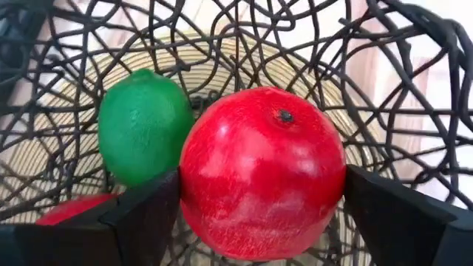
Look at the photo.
> Does the end effector need a leftward or rightward shift to align with the green fruit near (145, 114)?
left
> how far away is the green fruit near (145, 114) from the camera in this shot
I need it in inches.
6.1
> Is moving up or moving down in the wrist cam view what aims the gripper at the green fruit near (145, 114)?
up
> Check whether the red tomato near (263, 157) sits less than 0.5 inches away from the jaw tips. (yes/no)
No.
